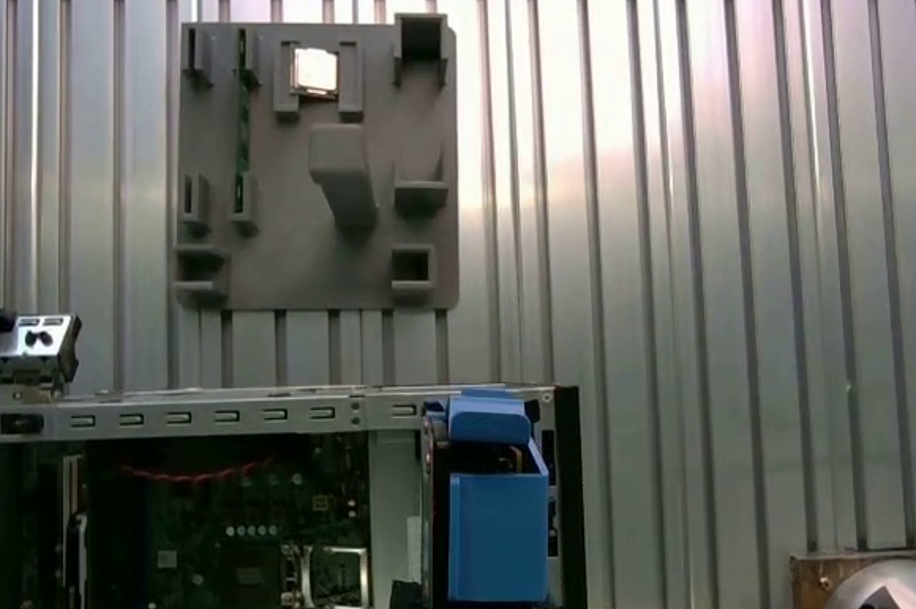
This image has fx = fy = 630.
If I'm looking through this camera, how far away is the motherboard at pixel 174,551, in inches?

Depth: 17.0in.

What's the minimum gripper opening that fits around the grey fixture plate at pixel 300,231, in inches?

Around 8.0in, I'd say.

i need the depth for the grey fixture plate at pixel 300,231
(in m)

Approximately 0.458m.

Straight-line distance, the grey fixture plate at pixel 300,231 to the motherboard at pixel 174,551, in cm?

About 24.4cm.

